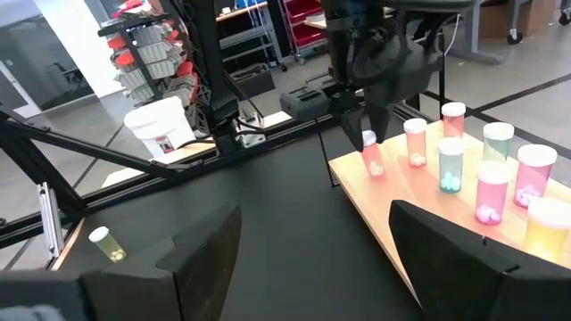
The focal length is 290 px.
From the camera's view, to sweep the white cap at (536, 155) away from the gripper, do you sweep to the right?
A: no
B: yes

B

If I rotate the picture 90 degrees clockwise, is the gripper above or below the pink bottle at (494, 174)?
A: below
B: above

B

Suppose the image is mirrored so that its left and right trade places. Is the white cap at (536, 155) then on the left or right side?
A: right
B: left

B

